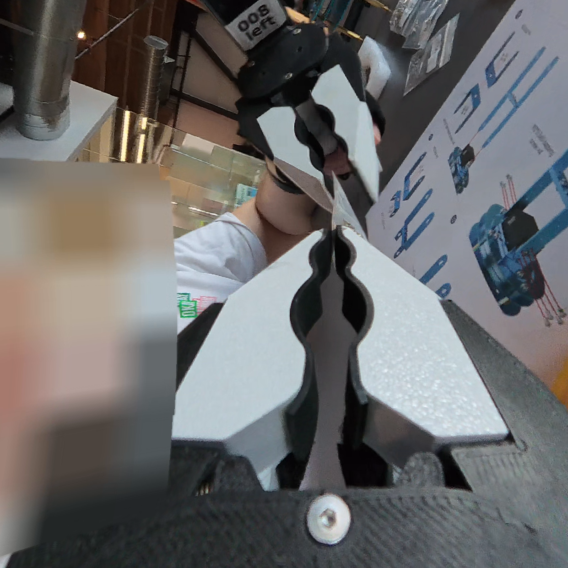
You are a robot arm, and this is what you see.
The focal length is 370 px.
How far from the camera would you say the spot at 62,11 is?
103.1 in
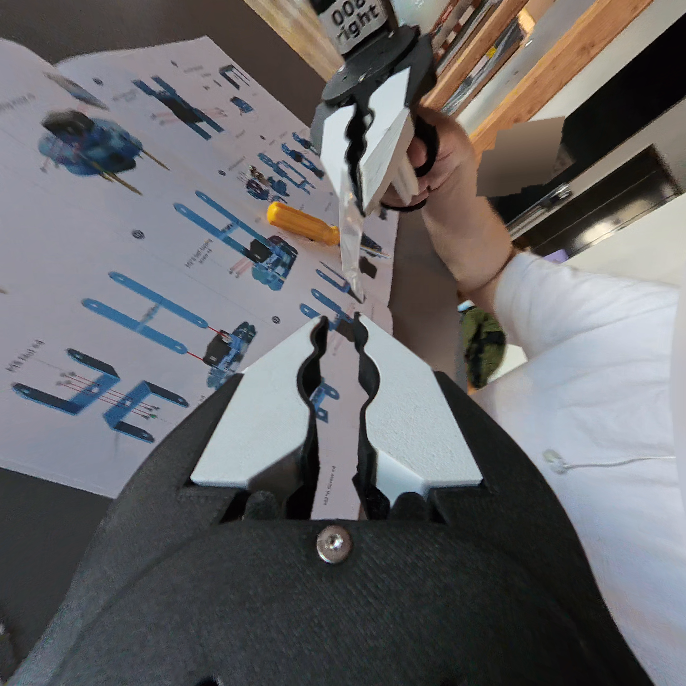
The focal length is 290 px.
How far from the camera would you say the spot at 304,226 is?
9.6 in
